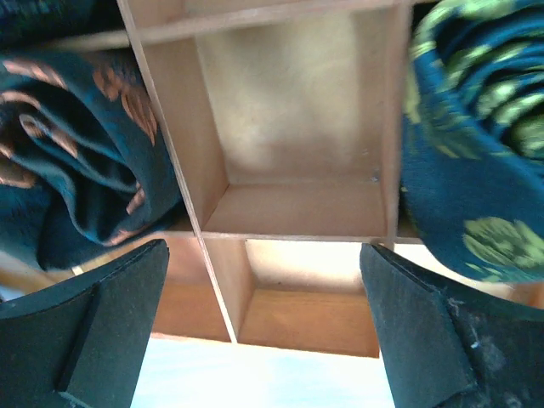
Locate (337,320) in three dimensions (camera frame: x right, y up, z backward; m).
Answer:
(0.044, -0.069, -0.206)

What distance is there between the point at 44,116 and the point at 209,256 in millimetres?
89

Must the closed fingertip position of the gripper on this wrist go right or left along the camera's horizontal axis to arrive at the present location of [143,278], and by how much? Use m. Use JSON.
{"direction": "left", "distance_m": 0.044}

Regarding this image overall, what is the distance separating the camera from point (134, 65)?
0.402ft

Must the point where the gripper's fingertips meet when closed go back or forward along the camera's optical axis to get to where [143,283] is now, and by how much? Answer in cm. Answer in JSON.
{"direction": "back", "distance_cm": 2.6}

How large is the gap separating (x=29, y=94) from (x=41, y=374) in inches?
3.67

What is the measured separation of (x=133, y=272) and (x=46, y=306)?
0.038 m

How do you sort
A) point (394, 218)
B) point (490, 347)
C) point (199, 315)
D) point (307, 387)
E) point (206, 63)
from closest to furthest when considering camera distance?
point (490, 347) → point (394, 218) → point (206, 63) → point (199, 315) → point (307, 387)

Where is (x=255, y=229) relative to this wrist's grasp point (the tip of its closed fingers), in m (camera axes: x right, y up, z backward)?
(-0.003, 0.008, -0.002)

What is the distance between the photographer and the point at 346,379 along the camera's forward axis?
0.916 ft

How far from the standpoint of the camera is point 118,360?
103 mm

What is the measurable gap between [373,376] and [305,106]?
226 mm

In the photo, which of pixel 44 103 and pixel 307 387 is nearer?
pixel 44 103

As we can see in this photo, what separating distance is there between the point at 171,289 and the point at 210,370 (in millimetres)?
122

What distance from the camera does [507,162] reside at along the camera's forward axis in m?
0.093

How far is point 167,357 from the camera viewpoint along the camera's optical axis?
0.321m

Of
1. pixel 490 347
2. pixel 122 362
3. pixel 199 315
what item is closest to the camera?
pixel 490 347

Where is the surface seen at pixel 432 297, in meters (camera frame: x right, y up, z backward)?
(0.042, -0.023, -0.085)

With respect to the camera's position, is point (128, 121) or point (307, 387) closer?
point (128, 121)

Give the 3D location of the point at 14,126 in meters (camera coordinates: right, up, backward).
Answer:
(-0.098, 0.032, -0.128)

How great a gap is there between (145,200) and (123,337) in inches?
2.07

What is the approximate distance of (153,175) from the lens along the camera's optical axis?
13.2 cm

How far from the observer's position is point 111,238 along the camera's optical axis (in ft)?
0.468

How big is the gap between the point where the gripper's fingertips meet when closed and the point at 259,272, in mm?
79

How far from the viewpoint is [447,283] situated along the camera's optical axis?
0.306 feet

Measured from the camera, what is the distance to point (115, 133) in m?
0.115

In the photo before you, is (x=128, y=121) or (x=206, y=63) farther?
(x=206, y=63)
